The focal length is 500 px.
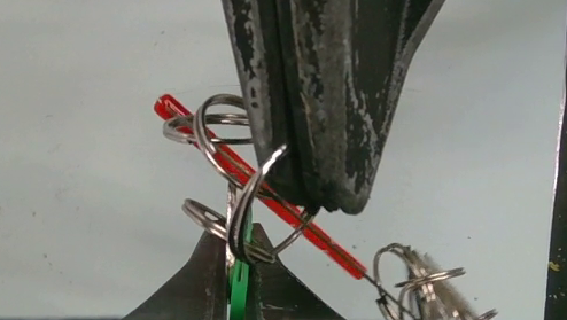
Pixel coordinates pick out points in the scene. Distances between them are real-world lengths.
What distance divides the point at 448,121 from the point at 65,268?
366mm

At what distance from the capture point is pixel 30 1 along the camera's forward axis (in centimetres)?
55.4

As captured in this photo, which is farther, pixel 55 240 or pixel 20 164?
pixel 20 164

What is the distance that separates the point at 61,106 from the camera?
1.654ft

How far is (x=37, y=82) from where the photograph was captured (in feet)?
1.714

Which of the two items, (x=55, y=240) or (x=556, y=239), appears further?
(x=55, y=240)

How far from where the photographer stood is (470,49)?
396 mm

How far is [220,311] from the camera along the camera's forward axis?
8.1 centimetres

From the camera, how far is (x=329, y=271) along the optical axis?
0.385m

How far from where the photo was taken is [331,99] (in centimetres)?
6.5

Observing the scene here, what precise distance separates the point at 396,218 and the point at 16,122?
1.344 feet

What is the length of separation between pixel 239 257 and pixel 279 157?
0.042 m

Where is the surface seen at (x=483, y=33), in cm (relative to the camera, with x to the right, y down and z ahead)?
(15.4, -9.7, 39.6)

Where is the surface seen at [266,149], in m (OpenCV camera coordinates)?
(-0.003, -0.001, 0.073)

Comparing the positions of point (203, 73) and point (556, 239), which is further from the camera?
point (203, 73)

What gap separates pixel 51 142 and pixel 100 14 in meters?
0.147

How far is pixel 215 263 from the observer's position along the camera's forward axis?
105 mm

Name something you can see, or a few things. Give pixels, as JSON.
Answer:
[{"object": "key", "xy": [234, 310]}]
